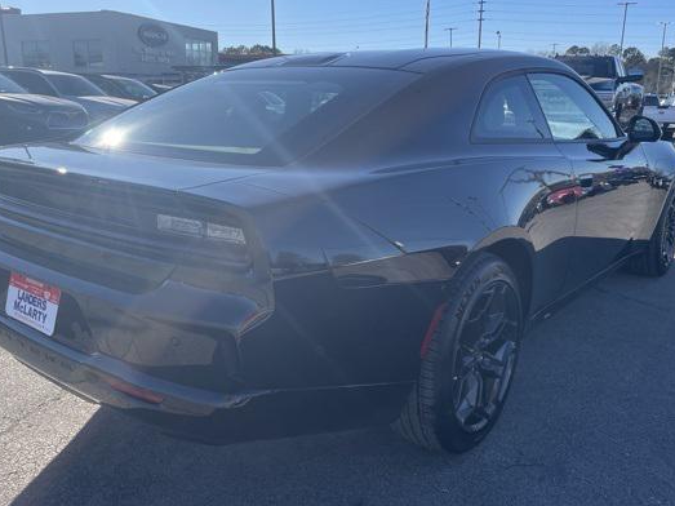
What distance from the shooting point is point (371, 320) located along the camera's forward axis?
1982 mm

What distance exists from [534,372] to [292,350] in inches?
76.8

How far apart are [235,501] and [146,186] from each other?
115 centimetres

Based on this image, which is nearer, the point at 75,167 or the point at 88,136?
the point at 75,167

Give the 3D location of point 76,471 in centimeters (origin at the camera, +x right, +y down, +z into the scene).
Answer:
(-98, 82, 237)

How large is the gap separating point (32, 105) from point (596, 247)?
8.55m

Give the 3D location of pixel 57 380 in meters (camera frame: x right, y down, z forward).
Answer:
(-0.94, 0.43, 2.12)

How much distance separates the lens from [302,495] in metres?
2.29

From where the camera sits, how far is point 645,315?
166 inches

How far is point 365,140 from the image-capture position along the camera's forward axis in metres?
2.27

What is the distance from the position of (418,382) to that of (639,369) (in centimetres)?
174

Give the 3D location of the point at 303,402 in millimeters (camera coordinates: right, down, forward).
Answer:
(-101, 447, 1916)

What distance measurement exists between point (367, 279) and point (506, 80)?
151cm

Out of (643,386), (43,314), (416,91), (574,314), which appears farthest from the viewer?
(574,314)

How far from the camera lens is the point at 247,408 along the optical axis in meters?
1.80

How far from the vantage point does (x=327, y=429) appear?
206 centimetres

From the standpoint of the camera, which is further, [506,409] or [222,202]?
[506,409]

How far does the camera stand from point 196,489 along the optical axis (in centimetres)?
229

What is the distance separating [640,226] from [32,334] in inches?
147

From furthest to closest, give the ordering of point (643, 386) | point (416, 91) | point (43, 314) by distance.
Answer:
point (643, 386)
point (416, 91)
point (43, 314)

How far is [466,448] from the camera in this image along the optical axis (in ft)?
8.32

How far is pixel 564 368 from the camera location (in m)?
3.40

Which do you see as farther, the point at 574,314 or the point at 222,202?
the point at 574,314
